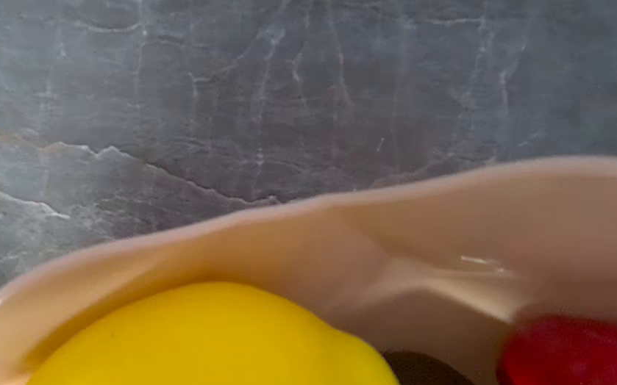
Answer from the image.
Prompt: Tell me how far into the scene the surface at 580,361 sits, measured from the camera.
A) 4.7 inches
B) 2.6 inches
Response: A

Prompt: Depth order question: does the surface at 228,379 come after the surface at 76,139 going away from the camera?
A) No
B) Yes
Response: A

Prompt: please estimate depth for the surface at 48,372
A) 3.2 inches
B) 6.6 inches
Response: A

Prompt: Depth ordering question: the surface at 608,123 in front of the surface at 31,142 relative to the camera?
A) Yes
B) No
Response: B

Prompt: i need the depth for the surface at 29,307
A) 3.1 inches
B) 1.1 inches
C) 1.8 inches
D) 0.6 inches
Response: A

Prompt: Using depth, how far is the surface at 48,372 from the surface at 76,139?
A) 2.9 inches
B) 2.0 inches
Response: A

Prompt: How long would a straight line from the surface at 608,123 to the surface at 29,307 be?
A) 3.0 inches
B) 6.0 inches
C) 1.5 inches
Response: B

